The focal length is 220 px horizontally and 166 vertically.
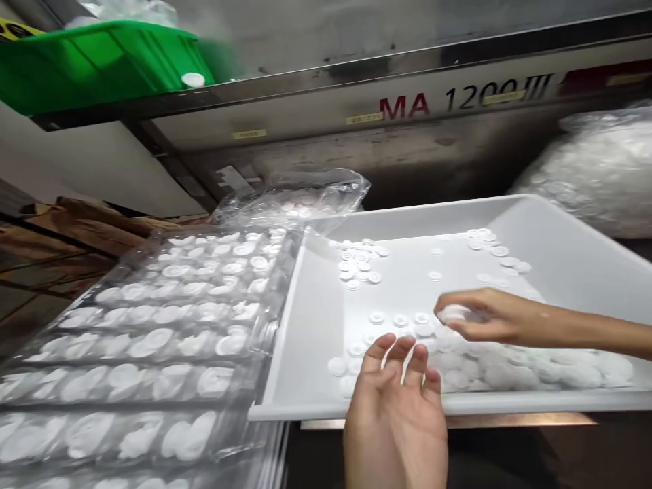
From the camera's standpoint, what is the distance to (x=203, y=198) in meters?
0.636

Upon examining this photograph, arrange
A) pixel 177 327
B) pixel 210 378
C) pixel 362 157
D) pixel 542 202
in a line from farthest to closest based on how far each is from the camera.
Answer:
1. pixel 362 157
2. pixel 542 202
3. pixel 177 327
4. pixel 210 378

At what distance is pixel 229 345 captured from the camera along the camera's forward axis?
0.268 meters

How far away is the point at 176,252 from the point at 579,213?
0.747m

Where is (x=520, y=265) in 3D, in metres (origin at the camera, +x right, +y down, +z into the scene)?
(0.350, 0.049, 0.355)

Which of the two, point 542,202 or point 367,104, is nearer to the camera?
point 542,202

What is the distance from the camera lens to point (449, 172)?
53.9cm

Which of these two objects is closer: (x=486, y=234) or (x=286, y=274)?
(x=286, y=274)

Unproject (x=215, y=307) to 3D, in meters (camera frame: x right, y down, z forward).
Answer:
(-0.147, 0.114, 0.316)

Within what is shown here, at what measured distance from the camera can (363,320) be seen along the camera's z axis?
34.9cm

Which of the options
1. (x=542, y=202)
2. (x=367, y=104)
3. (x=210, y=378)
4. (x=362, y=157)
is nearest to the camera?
(x=210, y=378)

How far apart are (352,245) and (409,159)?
0.307 meters

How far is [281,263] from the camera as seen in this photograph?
1.215 ft

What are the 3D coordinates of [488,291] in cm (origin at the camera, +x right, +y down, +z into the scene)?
(16.0, 6.1, 19.7)

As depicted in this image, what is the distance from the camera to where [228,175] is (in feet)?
1.810

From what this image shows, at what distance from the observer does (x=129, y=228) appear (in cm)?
129.9

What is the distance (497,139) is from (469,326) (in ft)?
1.827

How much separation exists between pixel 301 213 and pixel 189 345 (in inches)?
13.05

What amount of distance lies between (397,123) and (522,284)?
1.564 ft

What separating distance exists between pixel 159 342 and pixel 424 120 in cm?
66.2

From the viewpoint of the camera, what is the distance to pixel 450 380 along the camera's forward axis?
258mm

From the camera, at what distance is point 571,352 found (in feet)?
0.826
